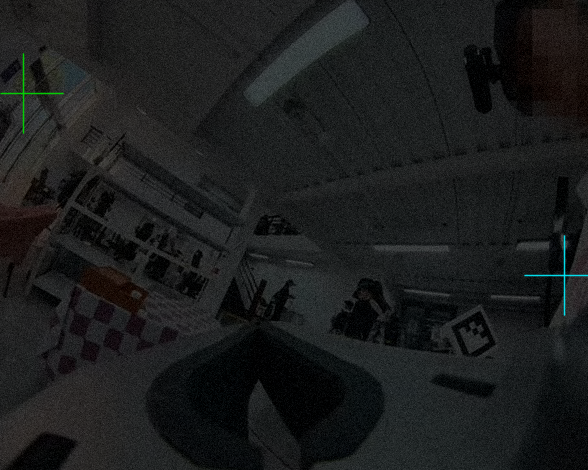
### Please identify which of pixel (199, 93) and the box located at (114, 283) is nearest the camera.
The box located at (114, 283) is in front.

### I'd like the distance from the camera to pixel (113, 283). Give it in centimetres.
Its depth is about 53 cm.

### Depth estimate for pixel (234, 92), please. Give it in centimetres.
That's 187 cm.

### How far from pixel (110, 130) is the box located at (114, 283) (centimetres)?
Roughly 899 cm in a straight line.

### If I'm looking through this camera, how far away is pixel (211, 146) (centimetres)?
Its depth is about 268 cm.

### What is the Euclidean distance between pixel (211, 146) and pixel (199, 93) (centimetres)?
My estimate is 86 cm.

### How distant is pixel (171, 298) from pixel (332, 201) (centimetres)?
About 285 cm, straight-line.

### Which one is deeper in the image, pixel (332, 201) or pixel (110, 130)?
Probably pixel (110, 130).

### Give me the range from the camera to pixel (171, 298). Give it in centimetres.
It's roughly 121 cm from the lens.

